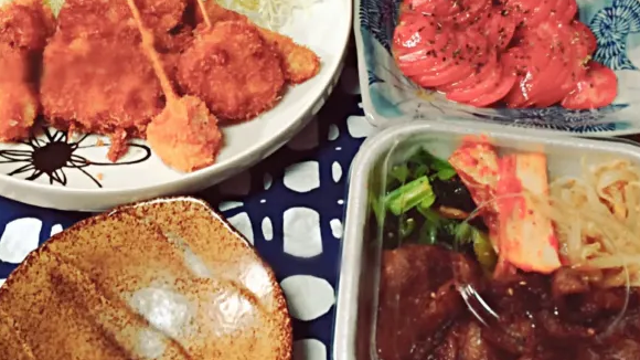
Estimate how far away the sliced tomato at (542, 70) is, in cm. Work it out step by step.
Endpoints: (541, 22), (541, 107)
Real span ~ 4.9 cm
Apparent span = 107 - 22 = 85 px
Focal length ~ 890 px
Depth = focal length * real span / apparent span = 890 * 4.9 / 85 = 51.3 cm
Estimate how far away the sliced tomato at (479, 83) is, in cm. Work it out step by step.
Endpoints: (456, 102), (513, 67)
Real span ~ 3.8 cm
Apparent span = sqrt((513 - 456)**2 + (102 - 67)**2) = 67 px
Depth = focal length * real span / apparent span = 890 * 3.8 / 67 = 50.5 cm
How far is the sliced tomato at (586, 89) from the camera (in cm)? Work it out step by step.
Endpoints: (600, 63), (569, 109)
Real span ~ 3.2 cm
Apparent span = sqrt((600 - 569)**2 + (109 - 63)**2) = 55 px
Depth = focal length * real span / apparent span = 890 * 3.2 / 55 = 51.8 cm
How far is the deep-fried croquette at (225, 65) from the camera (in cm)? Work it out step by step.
Endpoints: (193, 36), (275, 104)
Real span ~ 6.0 cm
Apparent span = sqrt((275 - 193)**2 + (104 - 36)**2) = 107 px
Depth = focal length * real span / apparent span = 890 * 6.0 / 107 = 49.9 cm
